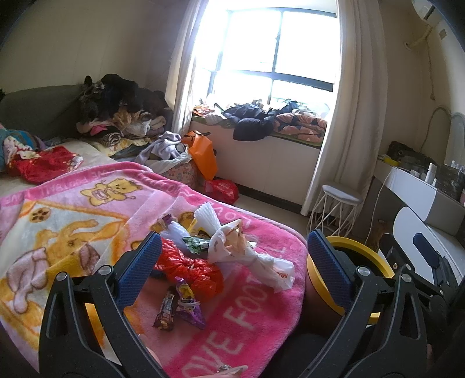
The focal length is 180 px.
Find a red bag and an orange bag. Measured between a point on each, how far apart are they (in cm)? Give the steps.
Red bag: pixel (223, 190), depth ≈ 161.6 cm
Orange bag: pixel (200, 146), depth ≈ 156.5 cm
Offset in the image plane ≈ 44.7 cm
Depth offset = 161.6 − 156.5 = 5.1 cm
Distance = √(offset in the image plane² + depth offset²) = √(44.7² + 5.1²) = 45.0 cm
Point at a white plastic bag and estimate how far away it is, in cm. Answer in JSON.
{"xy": [228, 246], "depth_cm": 26.6}
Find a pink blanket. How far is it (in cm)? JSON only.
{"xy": [84, 219], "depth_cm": 33.7}
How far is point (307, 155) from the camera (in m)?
1.457
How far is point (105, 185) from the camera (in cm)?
54.4
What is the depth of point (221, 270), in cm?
31.5
